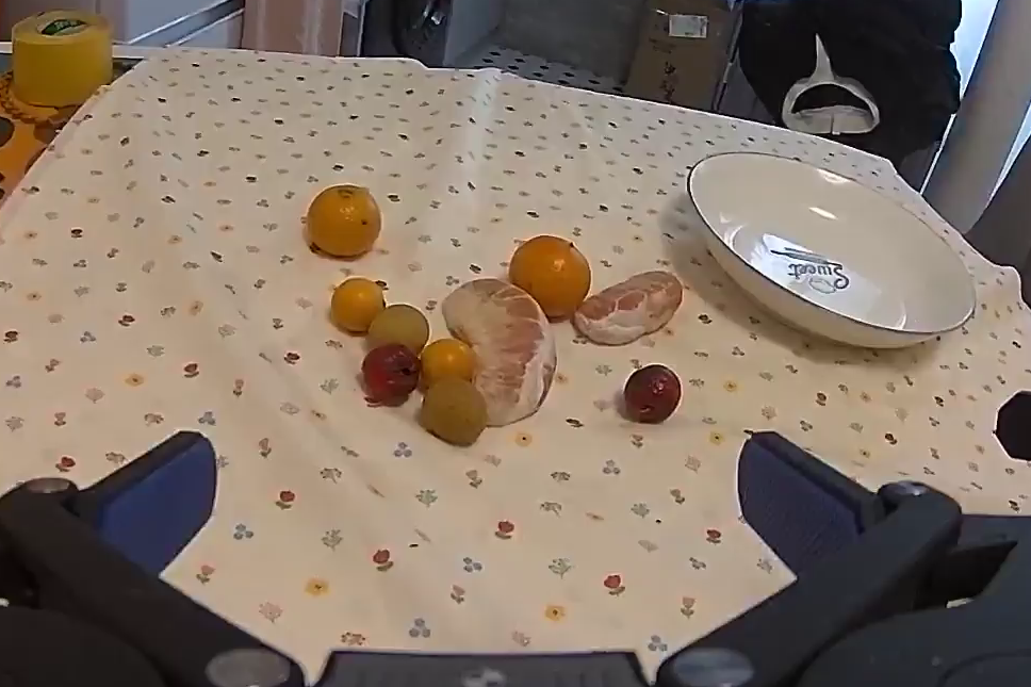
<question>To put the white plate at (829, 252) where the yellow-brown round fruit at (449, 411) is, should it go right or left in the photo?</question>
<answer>left</answer>
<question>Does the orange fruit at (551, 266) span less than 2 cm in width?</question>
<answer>No</answer>
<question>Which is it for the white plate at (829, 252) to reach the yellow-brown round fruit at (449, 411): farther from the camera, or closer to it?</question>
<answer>closer</answer>
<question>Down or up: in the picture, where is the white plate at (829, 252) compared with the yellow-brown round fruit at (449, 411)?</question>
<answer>up</answer>
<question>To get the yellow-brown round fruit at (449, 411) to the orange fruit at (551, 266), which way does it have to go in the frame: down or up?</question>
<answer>up</answer>
